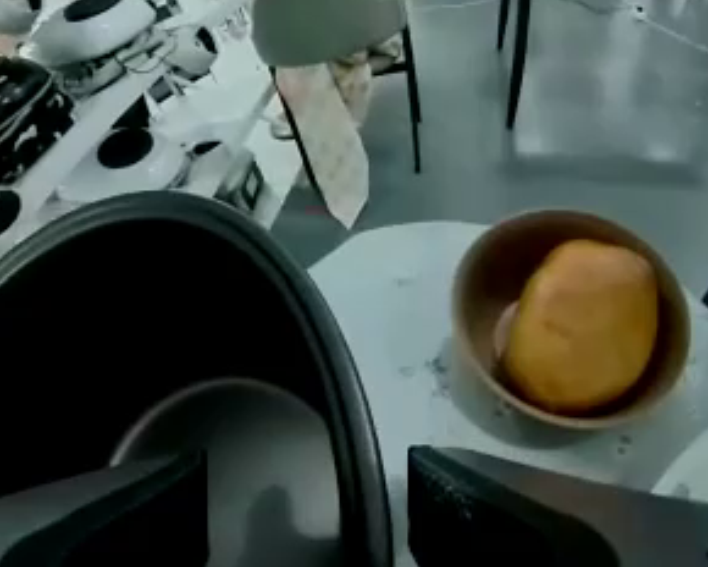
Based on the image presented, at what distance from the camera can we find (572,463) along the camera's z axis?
0.584 ft

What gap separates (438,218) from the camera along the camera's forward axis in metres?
1.28

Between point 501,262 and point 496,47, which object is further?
point 496,47

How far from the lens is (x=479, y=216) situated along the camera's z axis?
4.085ft

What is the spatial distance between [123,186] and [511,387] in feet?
3.77

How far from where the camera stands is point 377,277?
0.908 feet

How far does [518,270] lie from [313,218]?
1.29 metres

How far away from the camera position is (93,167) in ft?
3.06

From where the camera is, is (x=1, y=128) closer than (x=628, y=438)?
No

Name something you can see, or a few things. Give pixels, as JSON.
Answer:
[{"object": "inner pot", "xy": [50, 353]}]

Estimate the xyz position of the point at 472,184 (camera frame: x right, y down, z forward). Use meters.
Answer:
(0.442, -0.363, 1.331)

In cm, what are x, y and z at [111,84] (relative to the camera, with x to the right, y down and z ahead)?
(-65.9, -55.7, 81.3)

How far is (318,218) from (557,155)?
967 millimetres

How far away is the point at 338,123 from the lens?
120.4cm

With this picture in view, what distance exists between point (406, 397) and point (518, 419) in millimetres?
66

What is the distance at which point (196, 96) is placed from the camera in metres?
1.55

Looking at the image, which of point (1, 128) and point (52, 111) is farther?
point (52, 111)

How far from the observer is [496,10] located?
2156 millimetres
